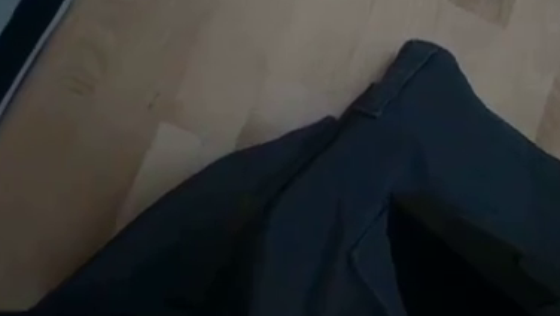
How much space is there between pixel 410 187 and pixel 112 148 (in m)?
0.16

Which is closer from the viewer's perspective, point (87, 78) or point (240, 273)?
point (240, 273)

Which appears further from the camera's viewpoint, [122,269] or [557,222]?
[557,222]

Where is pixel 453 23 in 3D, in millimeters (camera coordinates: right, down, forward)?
(111, -86, 303)

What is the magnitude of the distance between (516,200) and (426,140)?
6.4cm

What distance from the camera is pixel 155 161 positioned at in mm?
267

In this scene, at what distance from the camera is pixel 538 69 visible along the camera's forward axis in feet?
1.01

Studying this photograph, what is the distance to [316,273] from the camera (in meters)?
0.24

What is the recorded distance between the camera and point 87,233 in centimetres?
25.9

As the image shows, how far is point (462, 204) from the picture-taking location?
264 millimetres

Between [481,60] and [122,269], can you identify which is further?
[481,60]

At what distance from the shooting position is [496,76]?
30.4 centimetres

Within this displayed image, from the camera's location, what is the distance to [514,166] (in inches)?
10.96

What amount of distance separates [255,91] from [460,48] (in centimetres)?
13.5

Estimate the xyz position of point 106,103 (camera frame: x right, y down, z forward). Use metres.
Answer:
(-0.096, -0.030, 0.265)

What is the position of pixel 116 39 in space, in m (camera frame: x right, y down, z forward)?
(-0.092, -0.067, 0.269)

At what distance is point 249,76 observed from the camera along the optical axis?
0.28m

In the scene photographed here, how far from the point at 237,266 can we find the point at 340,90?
0.704 ft

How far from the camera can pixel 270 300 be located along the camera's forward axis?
233mm

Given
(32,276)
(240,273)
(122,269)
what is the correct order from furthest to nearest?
(32,276) → (122,269) → (240,273)

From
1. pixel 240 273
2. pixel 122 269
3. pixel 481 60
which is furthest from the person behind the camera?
pixel 481 60

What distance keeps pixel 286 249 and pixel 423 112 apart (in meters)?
0.11

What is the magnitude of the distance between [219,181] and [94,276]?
73 mm
